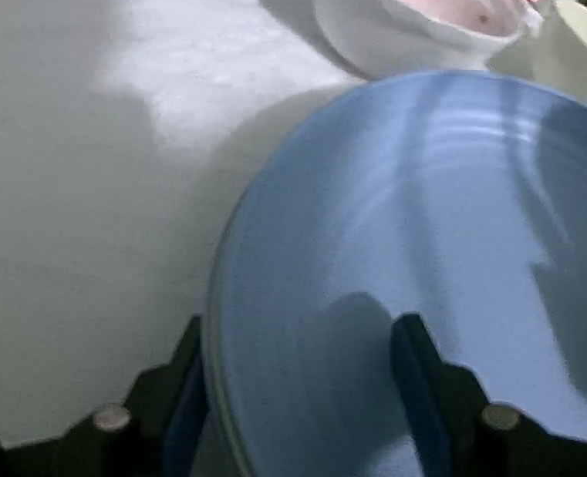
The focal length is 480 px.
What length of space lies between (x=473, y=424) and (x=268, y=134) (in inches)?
5.63

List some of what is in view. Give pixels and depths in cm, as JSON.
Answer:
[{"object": "pink-lined white bowl", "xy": [405, 5], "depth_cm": 17.6}, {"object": "large light blue plate", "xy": [490, 267], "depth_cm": 15.0}]

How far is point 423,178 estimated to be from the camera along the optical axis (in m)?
0.161

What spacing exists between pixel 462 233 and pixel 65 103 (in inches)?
6.21

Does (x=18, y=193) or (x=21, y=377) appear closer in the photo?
(x=21, y=377)

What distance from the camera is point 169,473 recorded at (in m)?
0.074

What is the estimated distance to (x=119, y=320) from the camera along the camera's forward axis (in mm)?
131

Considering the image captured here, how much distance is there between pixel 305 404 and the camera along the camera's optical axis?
109 millimetres

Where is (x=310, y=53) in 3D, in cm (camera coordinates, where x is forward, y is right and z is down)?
(23.2, 0.9, -9.6)

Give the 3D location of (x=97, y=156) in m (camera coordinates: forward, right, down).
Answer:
(0.159, -0.071, -0.029)

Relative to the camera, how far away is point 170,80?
0.191 meters

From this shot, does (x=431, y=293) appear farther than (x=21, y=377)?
Yes

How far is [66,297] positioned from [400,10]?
0.167 metres

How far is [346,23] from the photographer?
203 millimetres

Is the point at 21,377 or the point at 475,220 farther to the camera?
the point at 475,220

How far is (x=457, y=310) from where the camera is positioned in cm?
14.0

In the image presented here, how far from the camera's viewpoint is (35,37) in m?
0.183

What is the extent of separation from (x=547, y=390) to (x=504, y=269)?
0.044m
